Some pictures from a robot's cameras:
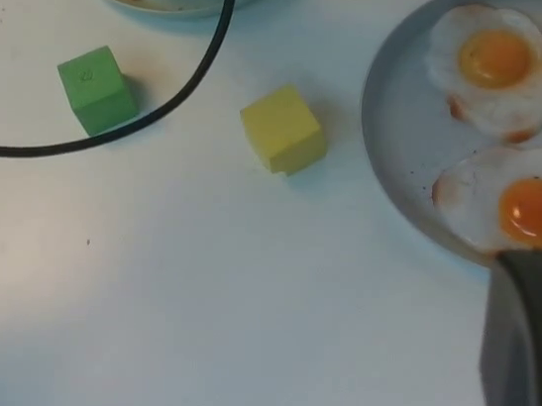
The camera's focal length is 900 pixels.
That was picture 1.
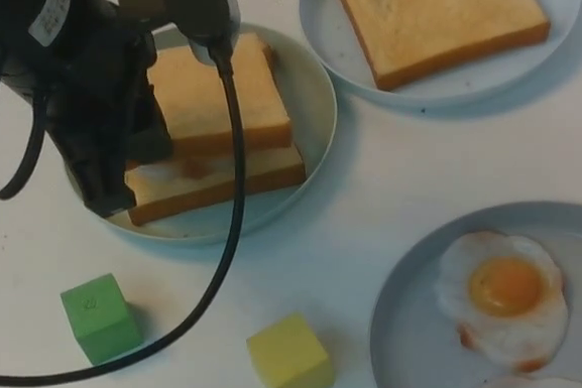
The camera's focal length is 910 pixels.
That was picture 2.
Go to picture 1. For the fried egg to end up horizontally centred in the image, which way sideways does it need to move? left
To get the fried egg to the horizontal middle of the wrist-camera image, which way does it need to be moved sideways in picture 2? left
